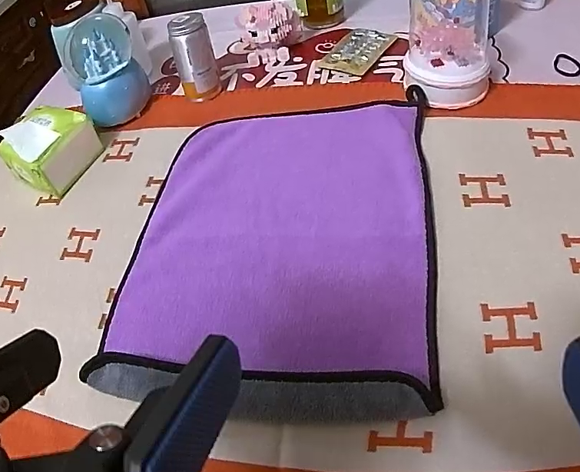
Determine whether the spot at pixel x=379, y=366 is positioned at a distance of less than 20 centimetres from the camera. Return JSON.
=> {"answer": false}
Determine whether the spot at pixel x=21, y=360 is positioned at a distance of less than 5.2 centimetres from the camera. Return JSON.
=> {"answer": false}
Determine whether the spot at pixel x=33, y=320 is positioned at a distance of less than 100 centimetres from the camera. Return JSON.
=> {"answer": true}
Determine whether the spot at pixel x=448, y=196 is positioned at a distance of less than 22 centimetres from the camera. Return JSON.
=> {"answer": false}
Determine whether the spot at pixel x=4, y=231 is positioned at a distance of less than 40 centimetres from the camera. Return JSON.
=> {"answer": false}
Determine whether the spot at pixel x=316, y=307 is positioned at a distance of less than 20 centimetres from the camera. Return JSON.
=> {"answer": false}
